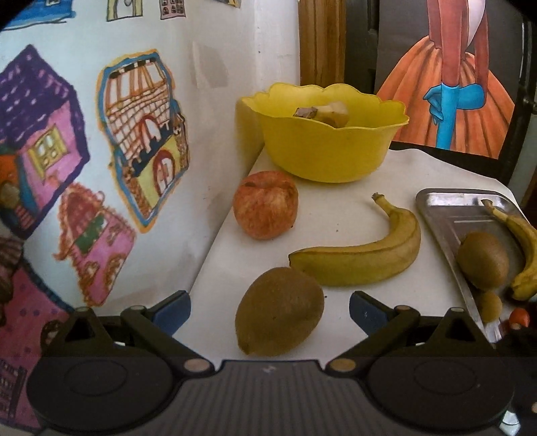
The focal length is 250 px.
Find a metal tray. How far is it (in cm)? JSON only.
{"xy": [452, 212], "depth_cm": 26.1}
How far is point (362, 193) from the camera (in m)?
0.29
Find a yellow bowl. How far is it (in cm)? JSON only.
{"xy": [318, 152], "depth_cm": 24.9}
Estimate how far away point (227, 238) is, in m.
0.25
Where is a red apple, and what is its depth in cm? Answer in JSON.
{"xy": [265, 200], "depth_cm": 20.8}
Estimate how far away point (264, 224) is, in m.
0.21
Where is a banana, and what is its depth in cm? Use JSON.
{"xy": [377, 261], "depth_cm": 18.4}
